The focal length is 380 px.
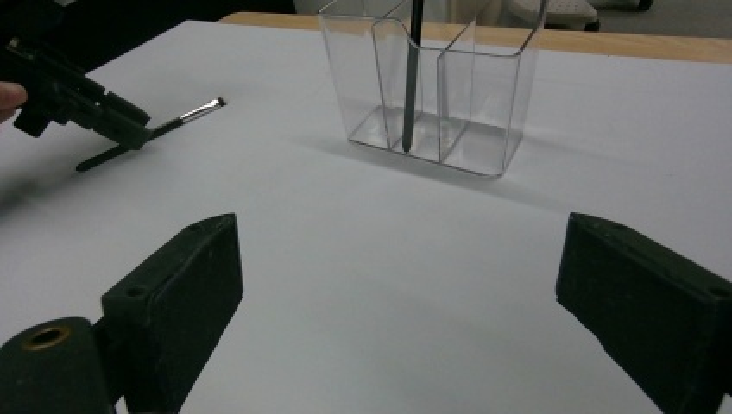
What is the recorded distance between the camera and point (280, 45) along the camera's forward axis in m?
0.476

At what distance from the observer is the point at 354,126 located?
0.292m

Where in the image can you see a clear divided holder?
(432, 85)

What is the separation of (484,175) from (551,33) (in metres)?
0.279

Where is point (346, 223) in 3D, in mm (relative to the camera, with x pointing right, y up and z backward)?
(-12, -11, -246)

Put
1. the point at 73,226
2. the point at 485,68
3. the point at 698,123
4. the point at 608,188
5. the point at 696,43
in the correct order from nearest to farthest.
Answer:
the point at 485,68, the point at 608,188, the point at 698,123, the point at 73,226, the point at 696,43

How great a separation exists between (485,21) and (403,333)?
0.200 meters

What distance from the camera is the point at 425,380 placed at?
171mm

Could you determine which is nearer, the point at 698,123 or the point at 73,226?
the point at 698,123

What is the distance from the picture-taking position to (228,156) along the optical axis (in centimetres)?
32.1

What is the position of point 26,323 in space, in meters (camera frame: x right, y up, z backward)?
(-0.207, -0.072, -0.229)

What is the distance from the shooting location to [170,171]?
0.319 meters

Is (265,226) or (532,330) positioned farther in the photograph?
(265,226)

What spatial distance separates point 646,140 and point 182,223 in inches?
13.04

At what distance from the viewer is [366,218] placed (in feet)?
0.808

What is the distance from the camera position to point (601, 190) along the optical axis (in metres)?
0.231

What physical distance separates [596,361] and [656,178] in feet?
0.439

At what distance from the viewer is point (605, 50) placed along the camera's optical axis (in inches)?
14.96
